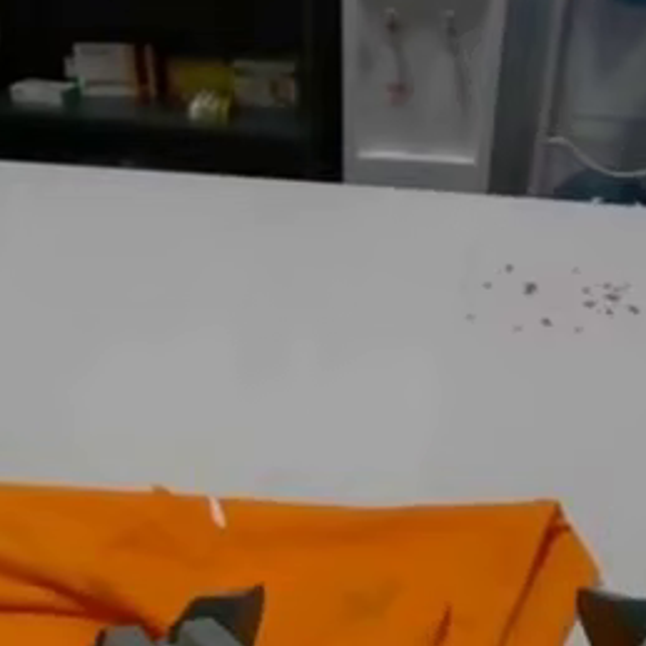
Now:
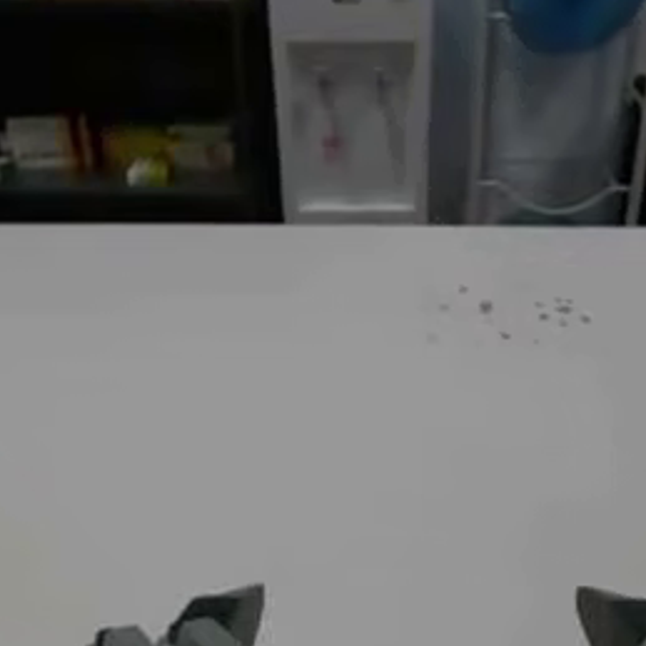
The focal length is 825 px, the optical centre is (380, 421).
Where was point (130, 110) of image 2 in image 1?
[197, 42]
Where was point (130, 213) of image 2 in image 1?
[189, 147]
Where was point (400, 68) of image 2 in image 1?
[473, 14]
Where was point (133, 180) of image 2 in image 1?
[195, 114]
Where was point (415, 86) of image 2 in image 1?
[488, 34]
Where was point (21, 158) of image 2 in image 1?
[85, 84]
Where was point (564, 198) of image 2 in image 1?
[633, 161]
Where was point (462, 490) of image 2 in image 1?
[489, 484]
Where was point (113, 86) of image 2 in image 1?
[181, 15]
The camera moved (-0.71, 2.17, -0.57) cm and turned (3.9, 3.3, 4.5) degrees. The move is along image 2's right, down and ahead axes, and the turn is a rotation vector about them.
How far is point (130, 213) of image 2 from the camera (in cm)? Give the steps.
In image 1: (189, 147)
Lens distortion: small
Corrected for the turn = (189, 147) rotated by (-3.9, -3.3, -4.5) degrees = (124, 222)
Shift in y = 222 - 213 = 9 px, too small to triangulate
Depth by eye: about 185.8 cm
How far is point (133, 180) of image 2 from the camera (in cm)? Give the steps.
In image 1: (195, 114)
Lens distortion: small
Corrected for the turn = (195, 114) rotated by (-3.9, -3.3, -4.5) degrees = (128, 189)
Shift in y = 189 - 180 = 9 px, too small to triangulate
Depth by eye: about 178.3 cm
